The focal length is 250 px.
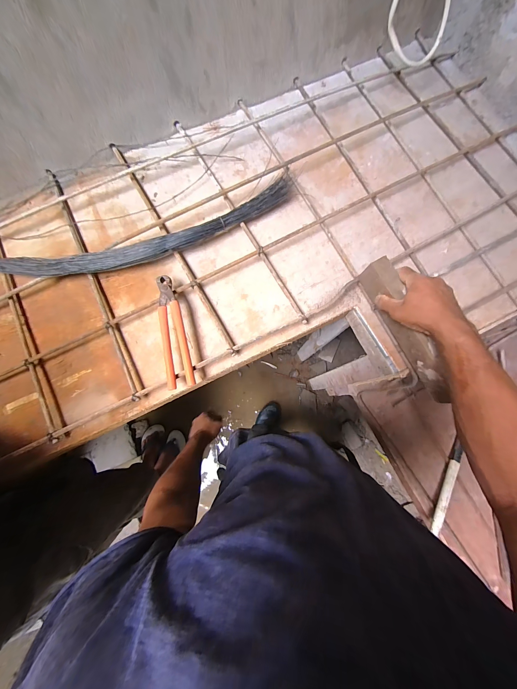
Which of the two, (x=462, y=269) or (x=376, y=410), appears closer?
(x=462, y=269)

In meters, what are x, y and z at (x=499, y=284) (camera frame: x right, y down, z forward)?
(0.520, -0.130, 0.543)

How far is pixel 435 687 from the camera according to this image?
139 mm

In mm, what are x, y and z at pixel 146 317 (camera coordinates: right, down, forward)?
(-239, -58, 537)

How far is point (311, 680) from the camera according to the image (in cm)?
13.7

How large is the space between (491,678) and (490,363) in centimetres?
30.1

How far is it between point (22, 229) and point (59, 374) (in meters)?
0.354

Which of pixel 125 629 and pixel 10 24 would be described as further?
pixel 10 24

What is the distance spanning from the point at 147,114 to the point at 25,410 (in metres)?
0.695

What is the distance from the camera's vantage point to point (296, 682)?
136 mm

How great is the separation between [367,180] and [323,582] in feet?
2.453

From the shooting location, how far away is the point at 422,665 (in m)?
0.147

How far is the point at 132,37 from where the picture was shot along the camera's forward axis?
460 millimetres

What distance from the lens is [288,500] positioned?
27.1cm

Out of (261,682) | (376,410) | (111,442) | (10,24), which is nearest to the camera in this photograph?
(261,682)

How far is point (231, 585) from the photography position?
0.187 m

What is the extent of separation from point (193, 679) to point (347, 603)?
0.337 ft

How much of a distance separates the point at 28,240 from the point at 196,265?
15.32 inches

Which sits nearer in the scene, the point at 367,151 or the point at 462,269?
the point at 462,269

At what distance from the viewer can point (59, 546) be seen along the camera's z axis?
513 millimetres

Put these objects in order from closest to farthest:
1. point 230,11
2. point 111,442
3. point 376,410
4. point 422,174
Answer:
point 230,11, point 422,174, point 376,410, point 111,442

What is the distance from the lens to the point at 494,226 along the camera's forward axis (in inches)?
22.77

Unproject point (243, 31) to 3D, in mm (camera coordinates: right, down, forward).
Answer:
(-32, -645, 518)
